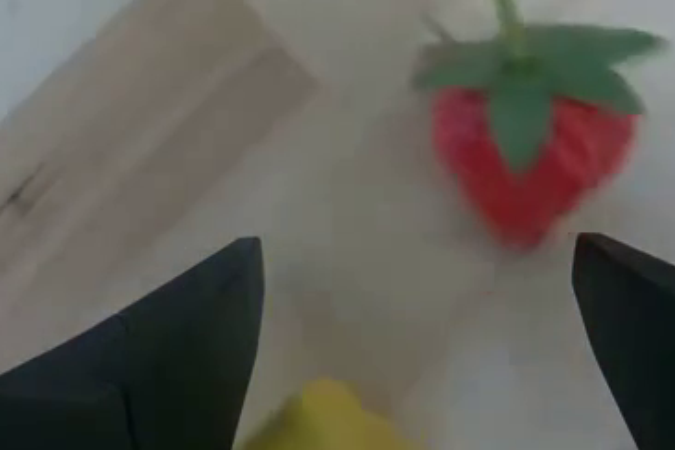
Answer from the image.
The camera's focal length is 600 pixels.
State the distance between the gripper fingertips and the toy strawberry at <528, 137>. Use cm. Answer: About 3.1 centimetres
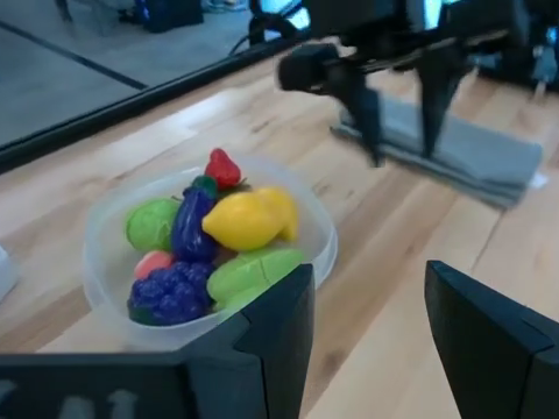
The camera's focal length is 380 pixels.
State the distance between the gripper fingertips and the yellow lemon at <250, 218>. Use cm. Answer: About 17.5 centimetres
